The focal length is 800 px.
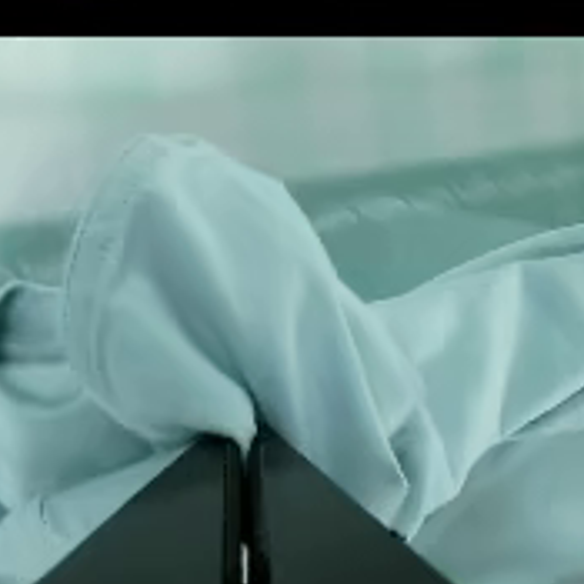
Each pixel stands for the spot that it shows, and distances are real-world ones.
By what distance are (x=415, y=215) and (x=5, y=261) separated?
215mm

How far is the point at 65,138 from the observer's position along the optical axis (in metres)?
0.33

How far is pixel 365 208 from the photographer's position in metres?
0.41

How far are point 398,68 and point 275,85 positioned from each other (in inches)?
3.05

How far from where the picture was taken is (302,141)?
1.283 feet

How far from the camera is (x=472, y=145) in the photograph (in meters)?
0.45

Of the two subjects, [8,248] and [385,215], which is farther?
[385,215]

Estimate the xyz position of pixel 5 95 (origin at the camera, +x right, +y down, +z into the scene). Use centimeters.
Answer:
(-11.3, -7.8, 31.5)

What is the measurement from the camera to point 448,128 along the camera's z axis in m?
0.44

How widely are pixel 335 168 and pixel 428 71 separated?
0.08 metres

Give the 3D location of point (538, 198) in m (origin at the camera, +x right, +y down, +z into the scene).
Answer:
(0.145, -0.055, 0.480)

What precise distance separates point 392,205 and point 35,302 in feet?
0.63

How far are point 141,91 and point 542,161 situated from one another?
9.90 inches

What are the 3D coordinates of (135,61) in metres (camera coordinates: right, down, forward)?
(-0.067, -0.099, 0.345)

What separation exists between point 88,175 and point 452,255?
207 mm

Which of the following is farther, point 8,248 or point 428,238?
point 428,238

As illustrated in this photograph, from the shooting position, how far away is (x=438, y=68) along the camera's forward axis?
0.44 metres

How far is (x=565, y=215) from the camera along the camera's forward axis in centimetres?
49.3

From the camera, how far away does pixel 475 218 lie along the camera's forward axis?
0.45m

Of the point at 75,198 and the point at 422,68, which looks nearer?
the point at 75,198

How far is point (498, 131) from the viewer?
0.46 meters
